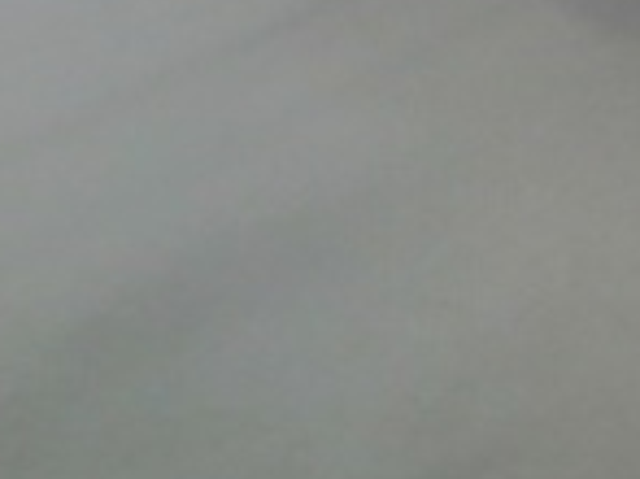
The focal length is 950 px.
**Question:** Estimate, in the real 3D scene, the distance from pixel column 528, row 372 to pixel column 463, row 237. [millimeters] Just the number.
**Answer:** 34

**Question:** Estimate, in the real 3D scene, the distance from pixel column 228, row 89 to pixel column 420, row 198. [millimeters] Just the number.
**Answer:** 55

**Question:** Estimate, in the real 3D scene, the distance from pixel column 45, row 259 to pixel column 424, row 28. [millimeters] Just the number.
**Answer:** 109

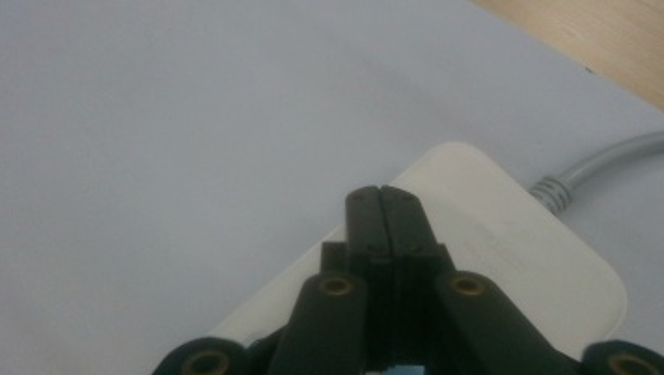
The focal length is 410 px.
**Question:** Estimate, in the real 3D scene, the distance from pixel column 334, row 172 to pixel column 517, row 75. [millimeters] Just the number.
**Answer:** 93

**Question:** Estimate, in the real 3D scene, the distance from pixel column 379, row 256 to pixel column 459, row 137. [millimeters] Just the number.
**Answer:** 102

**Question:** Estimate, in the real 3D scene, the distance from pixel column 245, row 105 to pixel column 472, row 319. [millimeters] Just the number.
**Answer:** 136

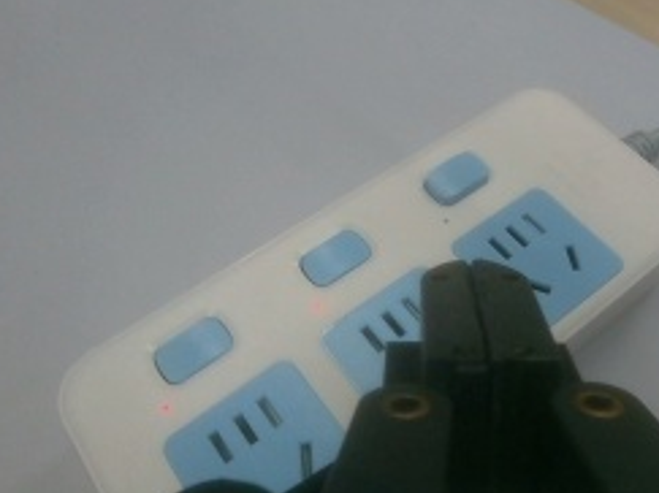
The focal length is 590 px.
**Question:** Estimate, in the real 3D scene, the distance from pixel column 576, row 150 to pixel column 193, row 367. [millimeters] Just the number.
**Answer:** 124

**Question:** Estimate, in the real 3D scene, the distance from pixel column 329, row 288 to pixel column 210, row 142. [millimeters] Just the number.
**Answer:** 98

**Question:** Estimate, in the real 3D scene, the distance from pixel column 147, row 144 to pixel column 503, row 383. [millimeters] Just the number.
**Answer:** 184

